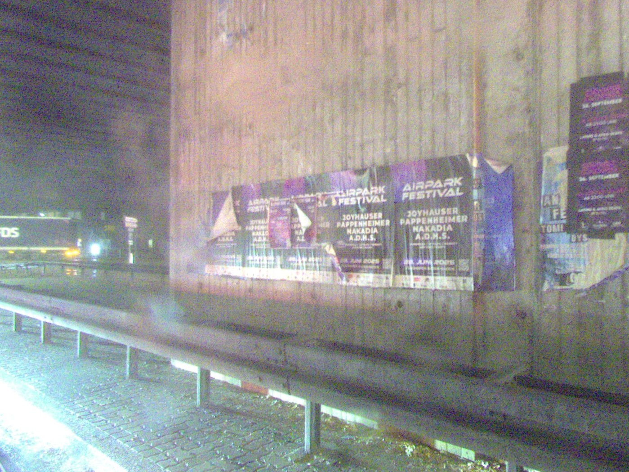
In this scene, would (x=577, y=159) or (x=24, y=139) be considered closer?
(x=577, y=159)

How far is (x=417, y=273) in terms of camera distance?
9.67 ft

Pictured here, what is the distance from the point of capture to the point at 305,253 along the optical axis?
373 cm

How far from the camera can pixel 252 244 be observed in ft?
13.6

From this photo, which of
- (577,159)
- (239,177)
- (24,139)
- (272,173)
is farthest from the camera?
(24,139)

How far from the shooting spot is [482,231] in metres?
2.65

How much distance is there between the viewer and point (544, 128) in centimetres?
242

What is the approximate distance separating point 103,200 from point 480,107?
64.2 m

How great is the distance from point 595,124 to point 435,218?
1.04m

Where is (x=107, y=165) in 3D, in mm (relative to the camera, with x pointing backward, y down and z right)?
(-20278, -2963, -8891)

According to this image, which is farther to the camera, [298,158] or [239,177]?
[239,177]

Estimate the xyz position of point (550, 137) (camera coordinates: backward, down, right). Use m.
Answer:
(-2.38, -0.53, 1.30)

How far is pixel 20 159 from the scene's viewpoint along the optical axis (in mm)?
19335

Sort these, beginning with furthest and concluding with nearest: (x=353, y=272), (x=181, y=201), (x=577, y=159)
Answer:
(x=181, y=201)
(x=353, y=272)
(x=577, y=159)

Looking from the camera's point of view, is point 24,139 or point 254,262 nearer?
point 254,262

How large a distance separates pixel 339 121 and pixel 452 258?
4.51ft

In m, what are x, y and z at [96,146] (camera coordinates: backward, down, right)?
(-16.68, -3.10, -7.67)

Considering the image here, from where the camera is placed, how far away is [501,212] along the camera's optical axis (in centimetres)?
263

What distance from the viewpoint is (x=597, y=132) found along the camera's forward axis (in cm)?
221

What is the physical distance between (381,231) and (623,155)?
1526 mm

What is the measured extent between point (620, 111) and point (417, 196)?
1229mm

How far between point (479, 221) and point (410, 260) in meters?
0.54

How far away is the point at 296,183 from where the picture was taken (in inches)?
149
